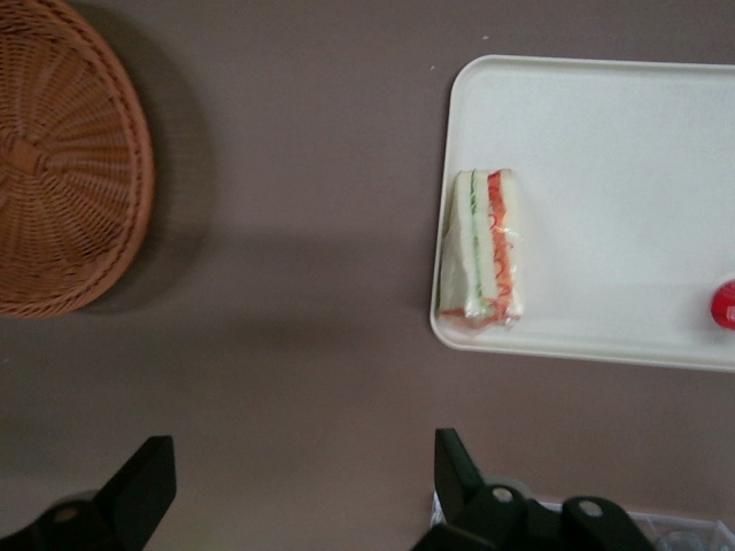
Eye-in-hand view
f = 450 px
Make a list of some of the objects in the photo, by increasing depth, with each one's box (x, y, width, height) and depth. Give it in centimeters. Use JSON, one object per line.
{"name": "wrapped sandwich", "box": [439, 169, 84, 159], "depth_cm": 37.9}
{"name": "white tray", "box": [431, 56, 304, 315], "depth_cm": 39.8}
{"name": "brown wicker basket", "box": [0, 0, 154, 317], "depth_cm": 42.4}

